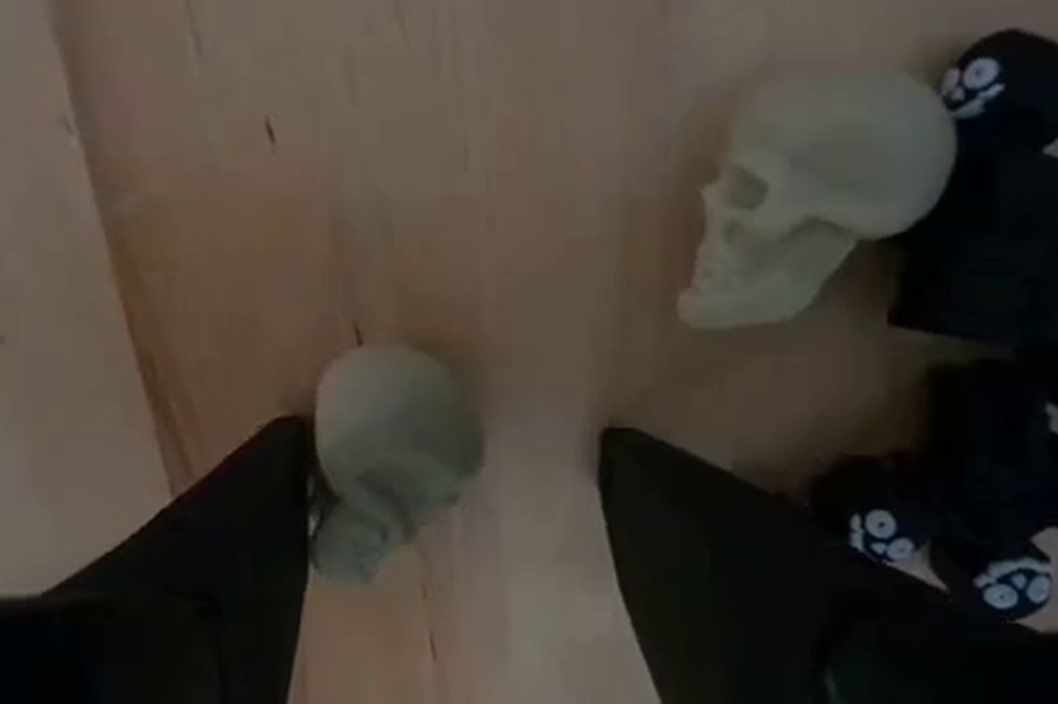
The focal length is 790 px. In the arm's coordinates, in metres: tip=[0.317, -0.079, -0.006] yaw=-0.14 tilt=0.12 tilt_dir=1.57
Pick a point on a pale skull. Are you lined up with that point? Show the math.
Pale skull: pixel (387, 448)
Going straight down, the gripper lands at: (497, 465)
Offset right in the image ≈ -0.014 m
Offset up in the image ≈ 0.008 m
Image right, in the arm's axes = (cos(yaw), sin(yaw)) = (cos(-0.14), sin(-0.14)) = (0.990, -0.140)
Image up, in the arm's axes = (-sin(yaw), cos(yaw)) = (0.140, 0.990)
Move = offset right · image right + offset up · image up = -0.014 · (0.990, -0.140) + 0.008 · (0.140, 0.990) = (-0.013, 0.010) m
New position = tip + move = (0.317, -0.079) + (-0.013, 0.010) = (0.304, -0.069) m
Length of the move = √((-0.013)² + 0.010²) = 0.016 m
Lined up (within 0.02 m)? 0.016 < 0.02, so yes
